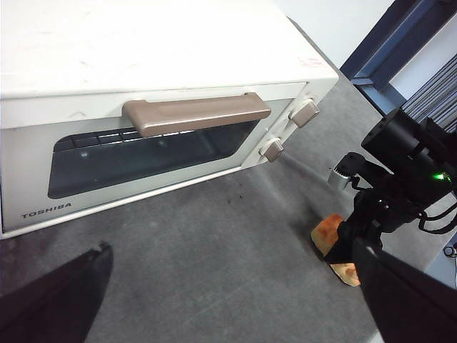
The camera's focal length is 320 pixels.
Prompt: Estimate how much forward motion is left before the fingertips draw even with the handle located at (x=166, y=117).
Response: 4.8 inches

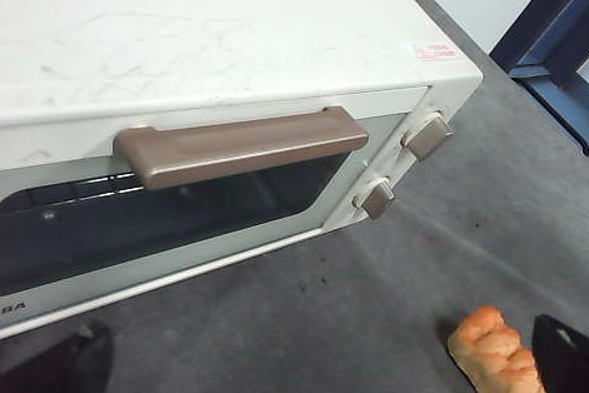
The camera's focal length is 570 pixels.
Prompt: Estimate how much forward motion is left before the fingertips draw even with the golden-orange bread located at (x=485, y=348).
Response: 11.6 inches

